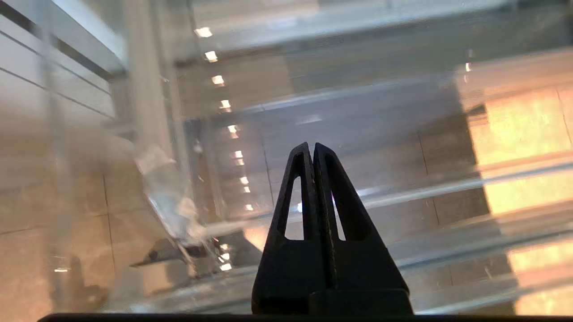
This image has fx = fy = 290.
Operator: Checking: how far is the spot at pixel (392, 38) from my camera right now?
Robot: Roughly 33.5 centimeters
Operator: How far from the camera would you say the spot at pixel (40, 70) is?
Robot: Roughly 34.0 centimeters
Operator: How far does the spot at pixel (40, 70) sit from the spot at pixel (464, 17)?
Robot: Roughly 50.5 centimeters
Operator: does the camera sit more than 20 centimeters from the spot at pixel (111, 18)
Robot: Yes
